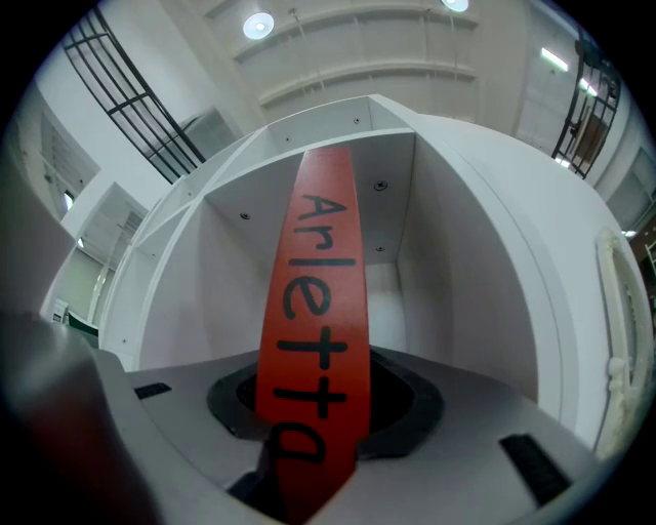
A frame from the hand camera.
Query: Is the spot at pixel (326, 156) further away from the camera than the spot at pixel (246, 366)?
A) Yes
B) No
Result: A
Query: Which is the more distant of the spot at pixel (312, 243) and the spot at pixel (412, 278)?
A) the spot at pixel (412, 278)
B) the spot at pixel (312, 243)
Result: A
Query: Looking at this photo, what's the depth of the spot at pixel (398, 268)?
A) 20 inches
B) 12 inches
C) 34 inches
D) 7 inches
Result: B
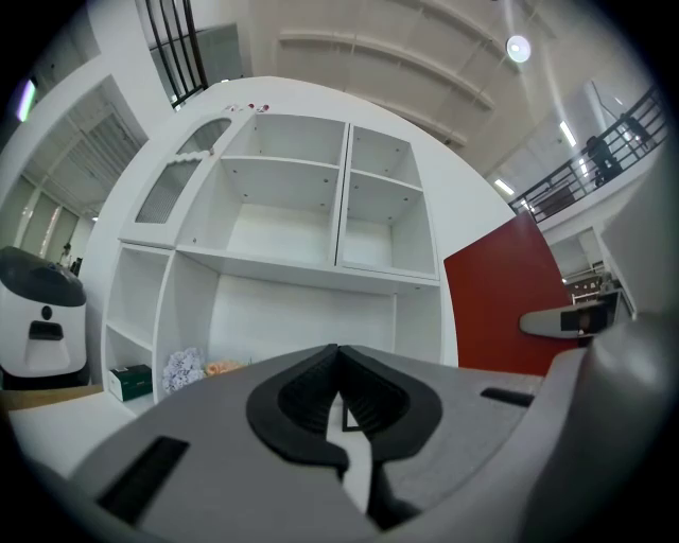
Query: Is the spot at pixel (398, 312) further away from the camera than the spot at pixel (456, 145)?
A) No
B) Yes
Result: A
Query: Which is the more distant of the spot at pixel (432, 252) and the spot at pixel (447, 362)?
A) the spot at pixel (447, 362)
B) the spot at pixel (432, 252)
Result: A
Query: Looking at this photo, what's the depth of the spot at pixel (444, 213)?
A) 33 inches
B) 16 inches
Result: A
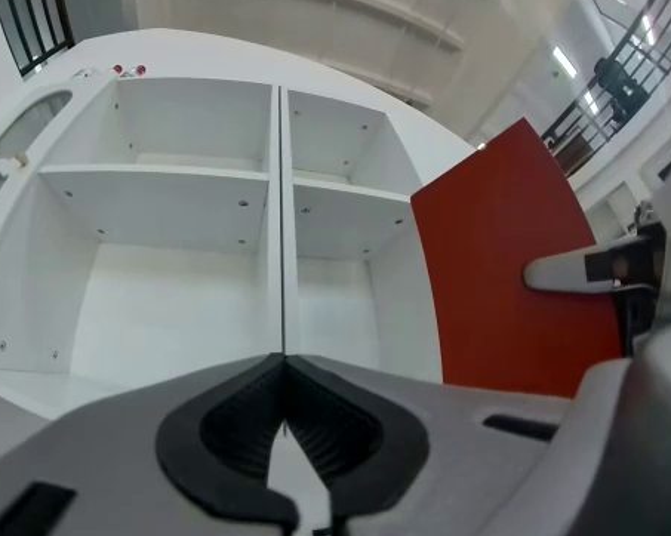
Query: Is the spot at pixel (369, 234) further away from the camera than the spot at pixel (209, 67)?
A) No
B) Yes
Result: A
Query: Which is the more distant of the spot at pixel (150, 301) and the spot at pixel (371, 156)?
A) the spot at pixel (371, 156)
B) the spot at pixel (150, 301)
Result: A
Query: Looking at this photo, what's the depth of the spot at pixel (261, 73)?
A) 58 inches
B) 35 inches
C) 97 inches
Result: B
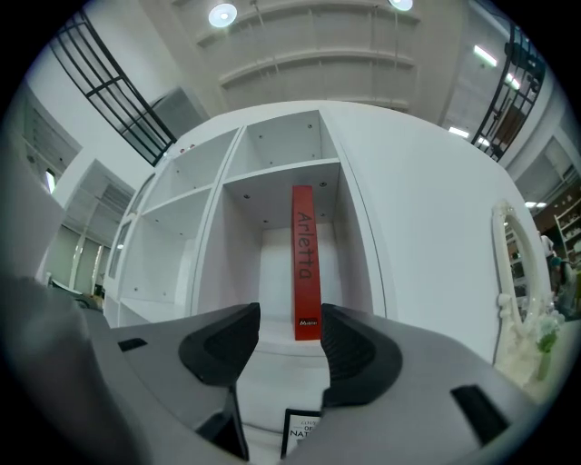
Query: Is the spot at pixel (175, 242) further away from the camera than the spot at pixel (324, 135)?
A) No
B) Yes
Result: B
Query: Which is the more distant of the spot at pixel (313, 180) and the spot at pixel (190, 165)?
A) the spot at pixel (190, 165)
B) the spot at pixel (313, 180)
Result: A
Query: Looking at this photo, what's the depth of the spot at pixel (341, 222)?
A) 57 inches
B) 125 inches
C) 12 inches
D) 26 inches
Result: C
